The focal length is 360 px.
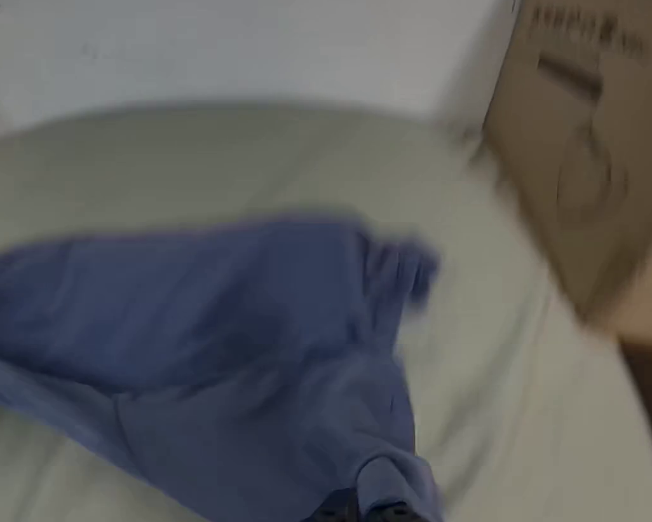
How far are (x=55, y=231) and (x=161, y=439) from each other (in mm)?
300

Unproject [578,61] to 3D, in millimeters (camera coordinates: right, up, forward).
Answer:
(315, 288, 362)

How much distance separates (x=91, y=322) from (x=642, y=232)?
1.468 ft

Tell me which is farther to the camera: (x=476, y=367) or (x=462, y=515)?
(x=476, y=367)

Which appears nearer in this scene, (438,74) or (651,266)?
(651,266)

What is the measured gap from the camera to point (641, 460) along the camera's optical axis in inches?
6.92

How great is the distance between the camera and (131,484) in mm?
162

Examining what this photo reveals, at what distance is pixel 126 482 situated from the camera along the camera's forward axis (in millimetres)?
162

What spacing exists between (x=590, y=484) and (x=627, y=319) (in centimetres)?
19.0

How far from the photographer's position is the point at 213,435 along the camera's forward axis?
0.176 m

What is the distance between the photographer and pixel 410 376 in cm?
22.7

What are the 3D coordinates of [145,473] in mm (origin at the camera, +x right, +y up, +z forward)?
(-106, -112, 163)

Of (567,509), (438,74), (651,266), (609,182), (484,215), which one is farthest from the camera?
(438,74)

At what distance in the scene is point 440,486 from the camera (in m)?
0.171

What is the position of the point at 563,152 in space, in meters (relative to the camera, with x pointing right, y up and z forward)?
(0.297, 0.156, 0.392)

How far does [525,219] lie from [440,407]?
0.301 metres

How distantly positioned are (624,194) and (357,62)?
0.606 meters

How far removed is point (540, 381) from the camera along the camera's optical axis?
229mm

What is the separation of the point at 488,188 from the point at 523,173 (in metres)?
0.112

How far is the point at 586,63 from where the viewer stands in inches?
13.50

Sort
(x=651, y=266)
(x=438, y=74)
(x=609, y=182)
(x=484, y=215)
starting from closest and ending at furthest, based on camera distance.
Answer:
(x=651, y=266) < (x=609, y=182) < (x=484, y=215) < (x=438, y=74)

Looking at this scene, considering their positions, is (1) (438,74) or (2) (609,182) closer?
(2) (609,182)

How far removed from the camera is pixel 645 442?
0.613ft
